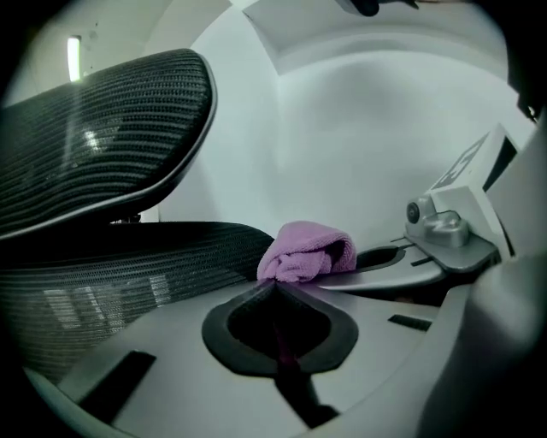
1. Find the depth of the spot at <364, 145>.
about 6 in
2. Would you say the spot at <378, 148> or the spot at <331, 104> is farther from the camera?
the spot at <331, 104>
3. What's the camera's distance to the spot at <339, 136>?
about 7 in
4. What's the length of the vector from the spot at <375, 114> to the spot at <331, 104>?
about 3 in
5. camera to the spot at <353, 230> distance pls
about 7 in
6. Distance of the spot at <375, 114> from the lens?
about 6 in
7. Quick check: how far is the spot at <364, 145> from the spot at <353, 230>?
about 5 in
